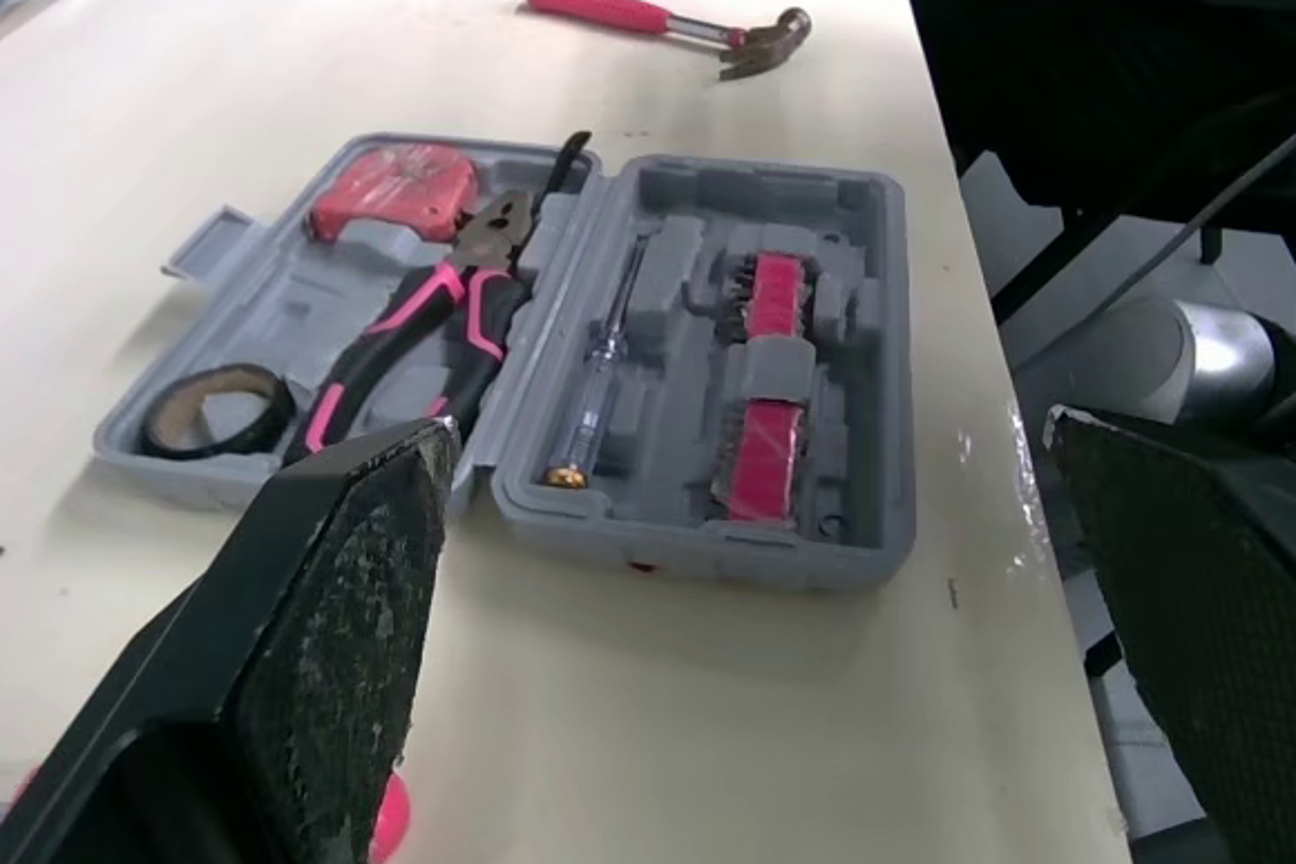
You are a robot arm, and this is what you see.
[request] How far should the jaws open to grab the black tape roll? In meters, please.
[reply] 0.045 m
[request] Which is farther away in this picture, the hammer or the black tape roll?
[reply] The hammer
